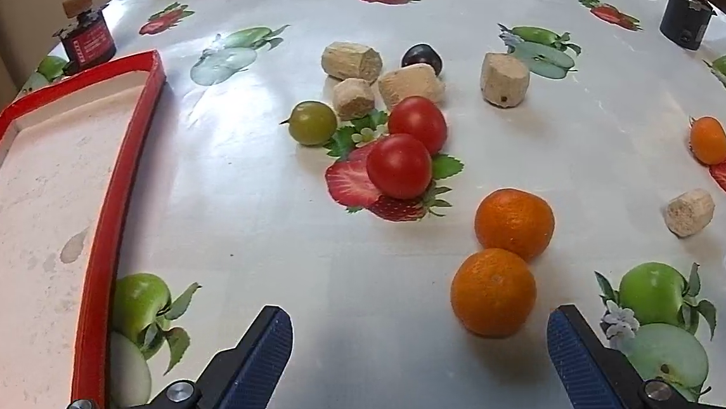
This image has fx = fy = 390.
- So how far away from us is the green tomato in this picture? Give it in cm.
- 21.0 cm.
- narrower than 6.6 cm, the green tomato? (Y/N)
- Y.
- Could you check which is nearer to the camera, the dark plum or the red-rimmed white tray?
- The red-rimmed white tray.
